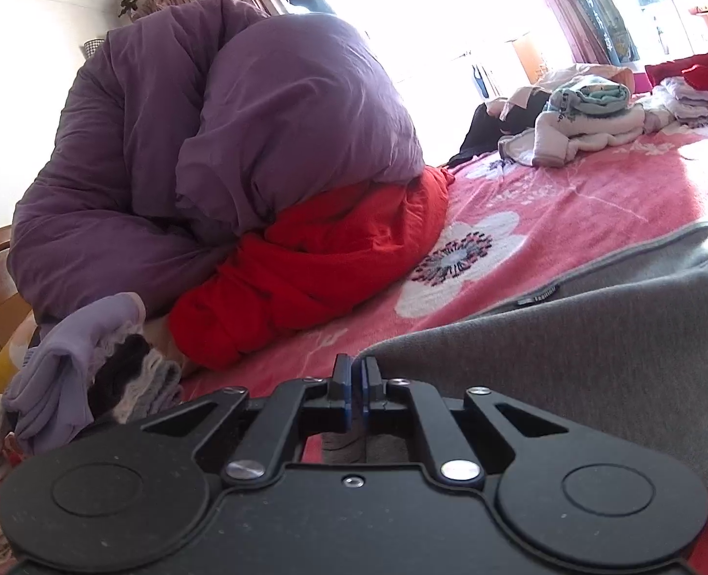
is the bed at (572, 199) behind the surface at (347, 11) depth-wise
No.

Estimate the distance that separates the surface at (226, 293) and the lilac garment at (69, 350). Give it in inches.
10.3

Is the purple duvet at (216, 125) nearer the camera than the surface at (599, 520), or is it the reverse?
surface at (599, 520)

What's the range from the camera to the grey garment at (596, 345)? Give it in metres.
0.137

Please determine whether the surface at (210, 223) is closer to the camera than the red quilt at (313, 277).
No.

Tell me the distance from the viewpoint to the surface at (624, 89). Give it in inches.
18.1

